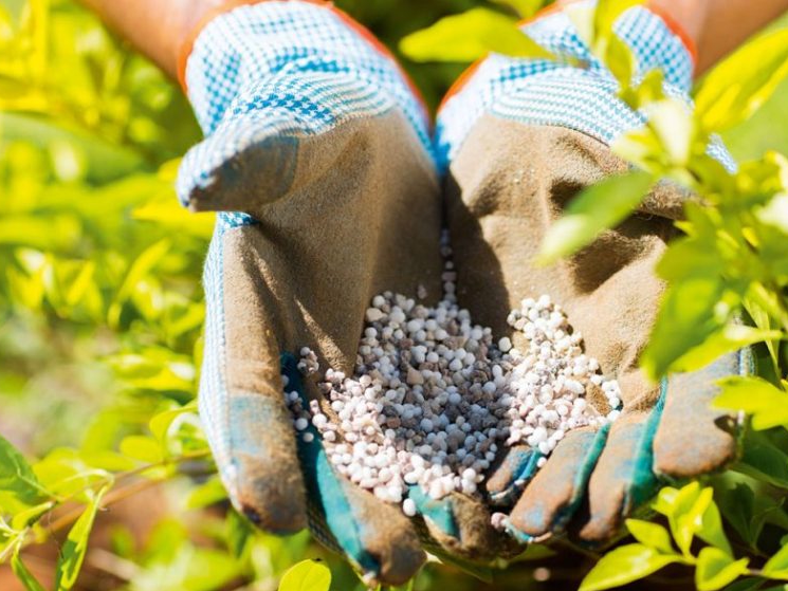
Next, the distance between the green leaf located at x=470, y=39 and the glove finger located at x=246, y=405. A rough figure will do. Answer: roughly 15 centimeters
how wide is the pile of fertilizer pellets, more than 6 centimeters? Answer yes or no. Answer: yes
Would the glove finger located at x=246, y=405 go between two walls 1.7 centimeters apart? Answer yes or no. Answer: no
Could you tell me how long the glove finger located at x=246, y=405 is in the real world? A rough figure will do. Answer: Roughly 11 centimeters.
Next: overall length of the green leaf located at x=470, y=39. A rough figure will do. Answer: That's around 4 centimeters.
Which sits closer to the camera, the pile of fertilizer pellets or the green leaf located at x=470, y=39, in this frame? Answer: The green leaf is closest.
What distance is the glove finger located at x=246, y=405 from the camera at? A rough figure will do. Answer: Depth: 51 centimeters.
